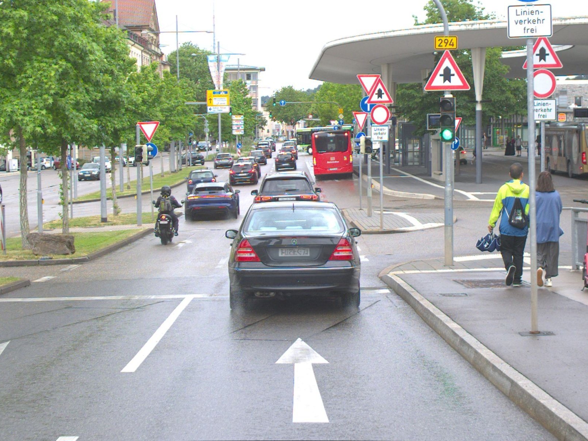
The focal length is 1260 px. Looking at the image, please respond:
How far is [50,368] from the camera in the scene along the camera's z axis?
11.2 meters

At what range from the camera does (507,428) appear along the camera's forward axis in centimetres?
838

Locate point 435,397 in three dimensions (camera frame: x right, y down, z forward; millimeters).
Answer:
(1090, 1348, 9700)

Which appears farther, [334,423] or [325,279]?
[325,279]

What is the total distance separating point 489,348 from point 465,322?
5.89 feet

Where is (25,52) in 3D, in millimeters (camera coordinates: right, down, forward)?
(-6159, -3832, 28825)

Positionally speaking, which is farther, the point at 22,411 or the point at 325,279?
the point at 325,279

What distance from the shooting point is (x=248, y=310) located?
1562cm

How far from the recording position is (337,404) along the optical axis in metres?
9.23

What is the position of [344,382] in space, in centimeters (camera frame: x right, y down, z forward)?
(42, 132, 1032)

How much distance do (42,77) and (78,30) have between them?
1402 millimetres

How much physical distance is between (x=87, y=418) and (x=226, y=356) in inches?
137

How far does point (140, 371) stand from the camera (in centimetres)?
1100

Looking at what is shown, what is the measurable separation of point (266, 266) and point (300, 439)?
7138mm

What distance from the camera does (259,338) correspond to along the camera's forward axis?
43.9 ft

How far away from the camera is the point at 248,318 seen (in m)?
15.4

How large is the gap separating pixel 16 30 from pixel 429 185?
38621mm

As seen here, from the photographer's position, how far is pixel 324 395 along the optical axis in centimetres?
978

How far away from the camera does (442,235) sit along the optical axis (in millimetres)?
33040

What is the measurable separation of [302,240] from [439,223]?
24293 millimetres

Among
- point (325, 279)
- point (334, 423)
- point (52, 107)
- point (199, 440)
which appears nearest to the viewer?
point (199, 440)

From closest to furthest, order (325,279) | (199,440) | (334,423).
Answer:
(199,440) → (334,423) → (325,279)

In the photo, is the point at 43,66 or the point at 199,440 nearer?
the point at 199,440
